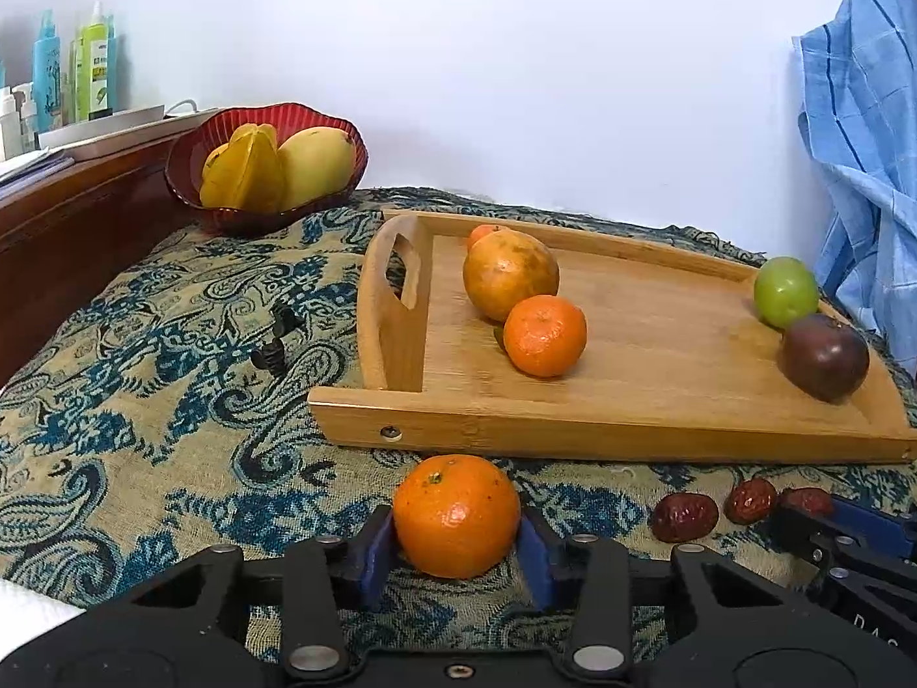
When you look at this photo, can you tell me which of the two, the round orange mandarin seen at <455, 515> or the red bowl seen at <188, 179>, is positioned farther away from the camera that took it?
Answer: red bowl
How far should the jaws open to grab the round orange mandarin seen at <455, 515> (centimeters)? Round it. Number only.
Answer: 4
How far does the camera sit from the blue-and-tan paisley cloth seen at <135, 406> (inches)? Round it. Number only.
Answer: 8
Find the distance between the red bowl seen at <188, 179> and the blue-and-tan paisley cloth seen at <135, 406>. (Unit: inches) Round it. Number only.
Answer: 13
